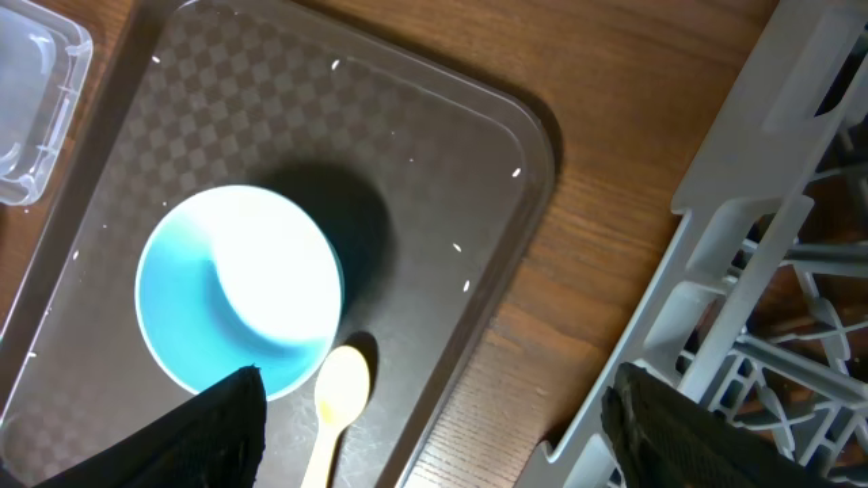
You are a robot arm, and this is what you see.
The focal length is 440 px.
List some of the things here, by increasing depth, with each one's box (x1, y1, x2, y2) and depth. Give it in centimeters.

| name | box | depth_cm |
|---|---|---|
| gray dish rack | [517, 0, 868, 488] | 17.8 |
| brown tray | [0, 0, 553, 487] | 27.3 |
| wooden spoon | [301, 346, 370, 488] | 27.3 |
| blue bowl | [136, 186, 343, 400] | 29.3 |
| clear plastic container | [0, 0, 94, 205] | 31.3 |

